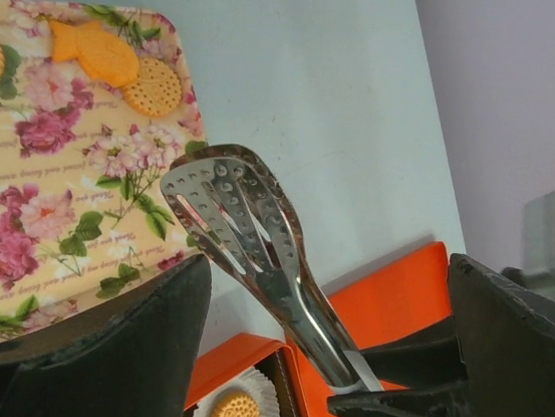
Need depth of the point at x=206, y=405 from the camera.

Around 374 mm

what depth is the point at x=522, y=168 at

Around 651 mm

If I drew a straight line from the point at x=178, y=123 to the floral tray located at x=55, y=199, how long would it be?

Around 115 mm

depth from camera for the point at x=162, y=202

Around 371 mm

